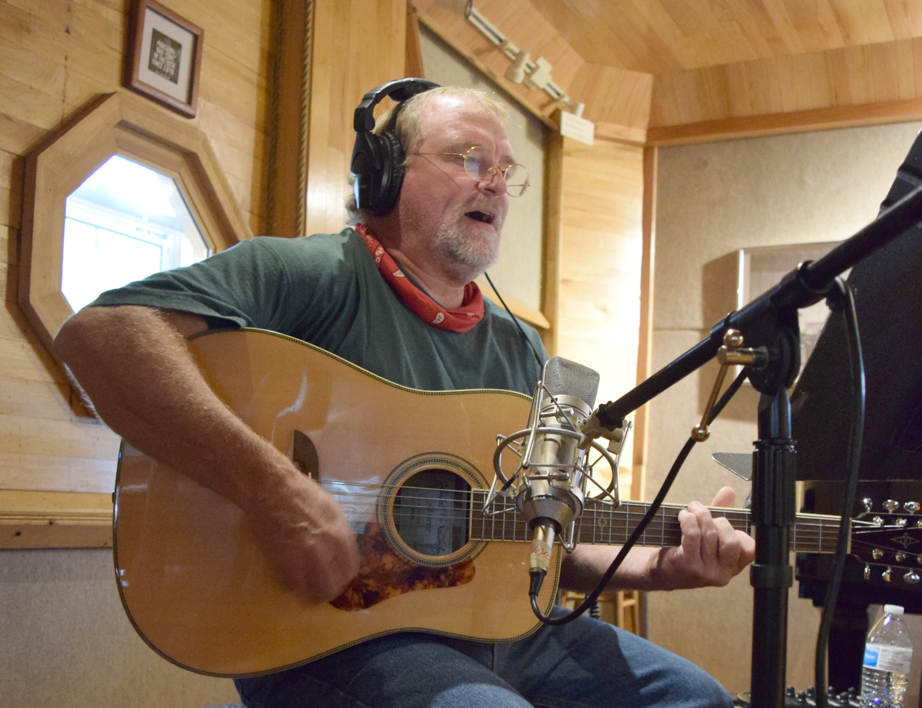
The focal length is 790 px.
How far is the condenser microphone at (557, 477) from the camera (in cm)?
83.2
